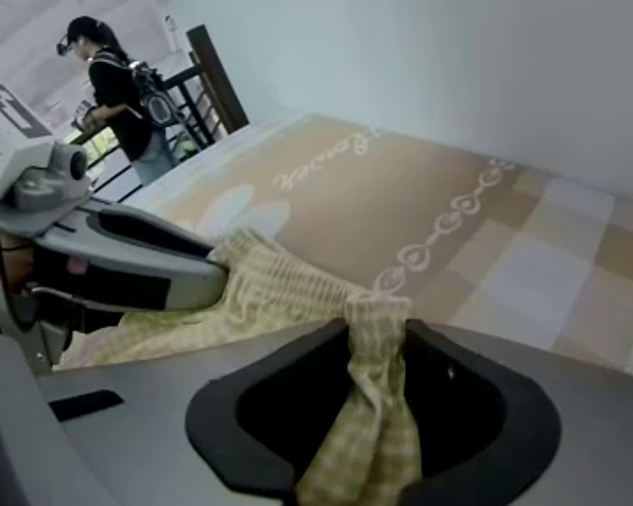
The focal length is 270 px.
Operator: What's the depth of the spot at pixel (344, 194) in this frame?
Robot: Approx. 204 millimetres
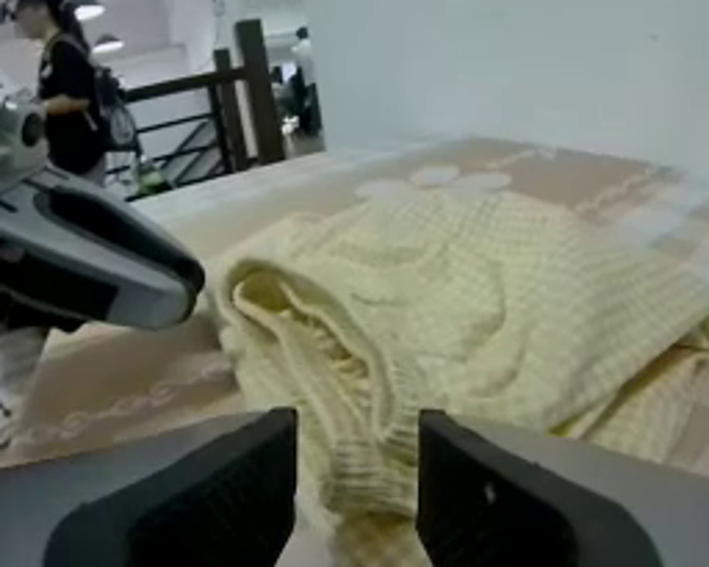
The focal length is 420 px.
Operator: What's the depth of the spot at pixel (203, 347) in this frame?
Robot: Approx. 244 millimetres
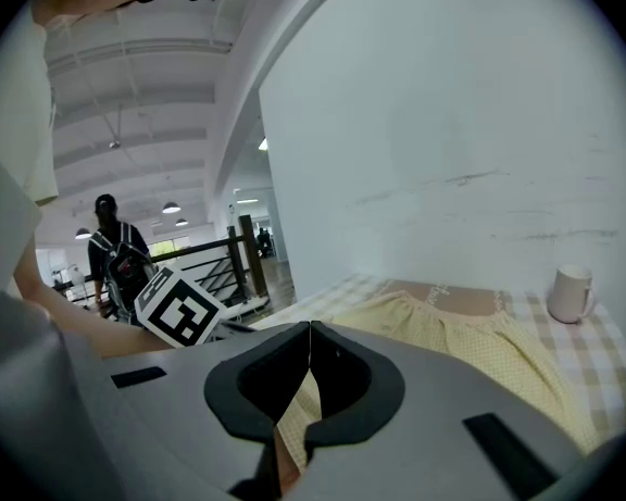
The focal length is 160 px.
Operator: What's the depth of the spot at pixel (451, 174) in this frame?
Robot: Approx. 321 millimetres
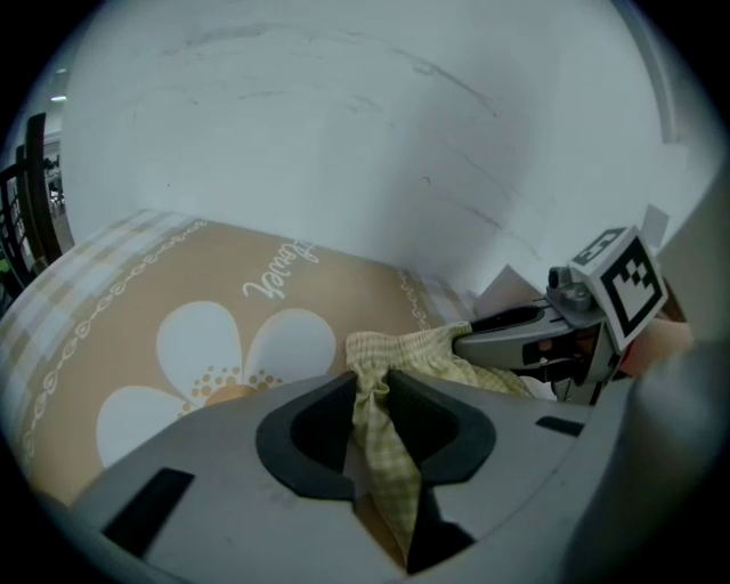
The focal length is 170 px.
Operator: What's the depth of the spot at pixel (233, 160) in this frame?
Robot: Approx. 157 millimetres
